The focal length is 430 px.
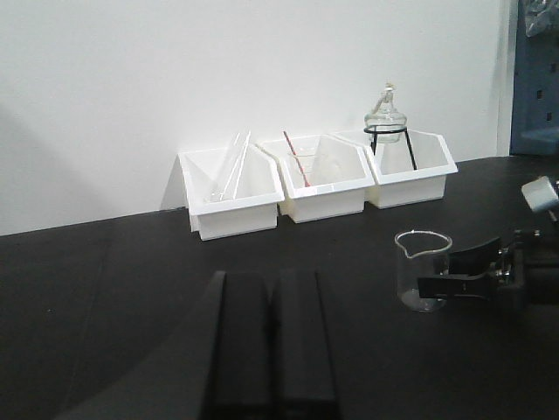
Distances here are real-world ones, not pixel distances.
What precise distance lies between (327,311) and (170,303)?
463 millimetres

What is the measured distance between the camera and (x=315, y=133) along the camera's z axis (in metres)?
0.927

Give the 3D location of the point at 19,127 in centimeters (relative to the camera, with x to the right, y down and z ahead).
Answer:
(-44.7, -11.3, 77.5)

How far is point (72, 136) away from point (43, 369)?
1.604ft

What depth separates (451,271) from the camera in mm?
446

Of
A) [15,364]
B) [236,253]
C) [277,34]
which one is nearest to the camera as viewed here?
[15,364]

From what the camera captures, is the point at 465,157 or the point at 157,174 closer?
the point at 157,174

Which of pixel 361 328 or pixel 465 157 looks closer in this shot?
pixel 361 328

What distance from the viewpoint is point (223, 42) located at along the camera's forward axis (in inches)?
32.59

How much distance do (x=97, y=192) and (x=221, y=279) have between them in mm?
797

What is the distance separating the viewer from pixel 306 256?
0.614 m

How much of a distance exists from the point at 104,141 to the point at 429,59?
27.55 inches

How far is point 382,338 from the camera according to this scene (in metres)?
0.423

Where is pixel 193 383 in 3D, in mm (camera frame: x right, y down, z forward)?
(-12, 31, 70)

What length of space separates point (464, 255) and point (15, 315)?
0.522 m

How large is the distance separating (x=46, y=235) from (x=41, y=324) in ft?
1.079

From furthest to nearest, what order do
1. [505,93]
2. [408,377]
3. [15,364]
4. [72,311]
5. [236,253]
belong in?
1. [505,93]
2. [236,253]
3. [72,311]
4. [15,364]
5. [408,377]

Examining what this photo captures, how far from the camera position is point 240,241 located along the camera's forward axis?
0.687m

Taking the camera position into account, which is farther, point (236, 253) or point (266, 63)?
point (266, 63)

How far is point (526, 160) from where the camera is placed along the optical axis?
0.985m

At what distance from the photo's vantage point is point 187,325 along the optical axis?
3.55 inches

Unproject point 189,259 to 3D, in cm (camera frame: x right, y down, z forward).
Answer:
(-12.0, 10.2, 63.9)

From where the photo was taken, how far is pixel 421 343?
412mm
